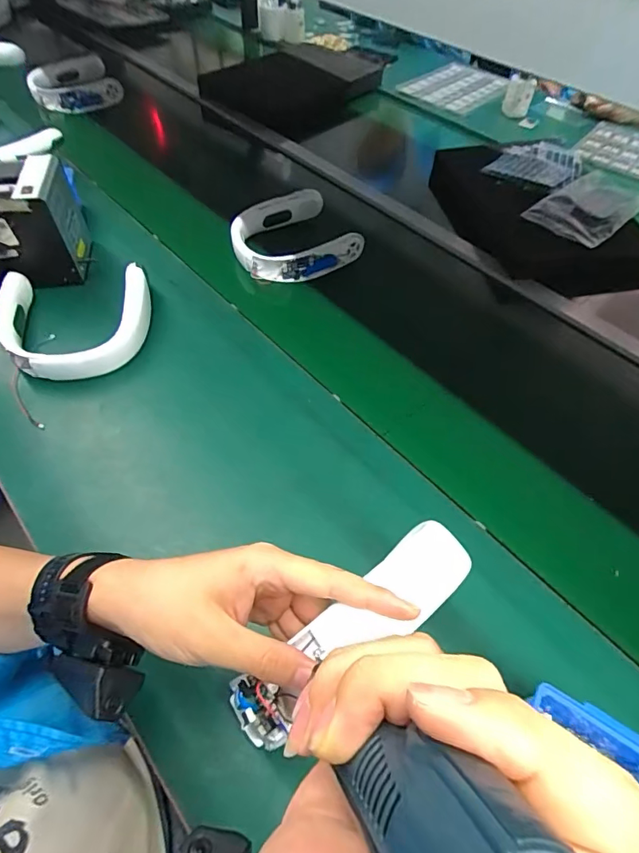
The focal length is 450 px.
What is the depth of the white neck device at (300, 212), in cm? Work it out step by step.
Endpoints: (230, 237), (364, 238)
Physical size ≈ 23.4 cm
Apparent size = √((364 − 230)² + (238 − 237)²) = 134 px
Distance = focal length × physical size / apparent size = 450 × 23.4 / 134 = 78.6 cm
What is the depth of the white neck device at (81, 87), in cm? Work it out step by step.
Endpoints: (33, 98), (117, 80)
Physical size ≈ 21.7 cm
Apparent size = √((117 − 33)² + (98 − 80)²) = 86 px
Distance = focal length × physical size / apparent size = 450 × 21.7 / 86 = 113.5 cm
